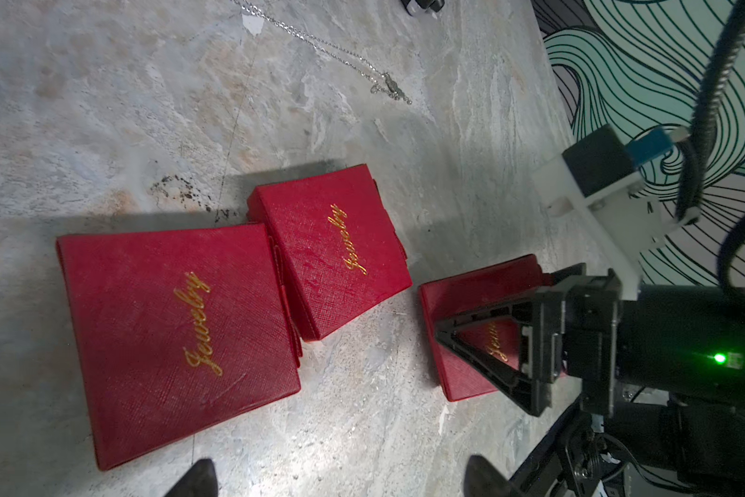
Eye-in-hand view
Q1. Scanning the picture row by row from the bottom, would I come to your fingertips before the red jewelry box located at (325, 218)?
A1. yes

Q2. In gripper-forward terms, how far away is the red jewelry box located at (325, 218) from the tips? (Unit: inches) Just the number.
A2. 5.0

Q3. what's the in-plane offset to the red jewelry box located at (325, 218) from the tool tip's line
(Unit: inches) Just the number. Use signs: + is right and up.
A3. (-0.4, 1.4)

